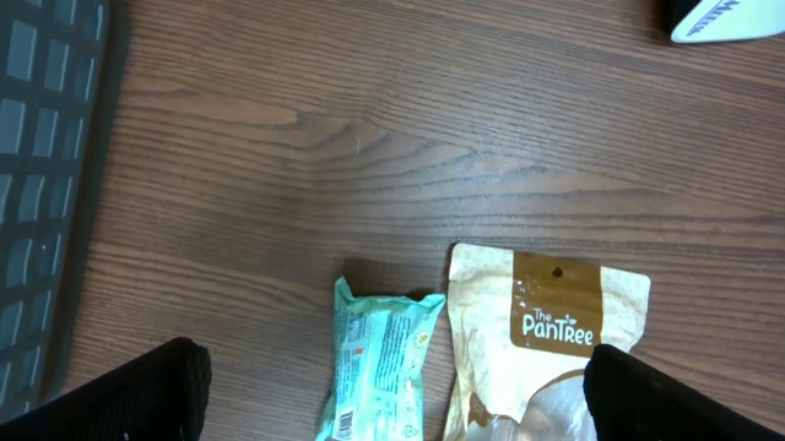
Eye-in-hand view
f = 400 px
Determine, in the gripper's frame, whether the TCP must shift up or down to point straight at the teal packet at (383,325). down
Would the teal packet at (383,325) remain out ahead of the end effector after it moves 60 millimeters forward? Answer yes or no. yes
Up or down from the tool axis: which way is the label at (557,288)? down
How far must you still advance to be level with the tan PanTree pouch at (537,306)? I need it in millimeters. 149 millimeters
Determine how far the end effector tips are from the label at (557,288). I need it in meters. 0.219 meters
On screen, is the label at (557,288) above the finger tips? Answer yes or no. yes
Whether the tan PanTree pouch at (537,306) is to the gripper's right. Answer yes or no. yes
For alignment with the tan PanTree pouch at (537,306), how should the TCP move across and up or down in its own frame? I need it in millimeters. right 99 millimeters; down 101 millimeters
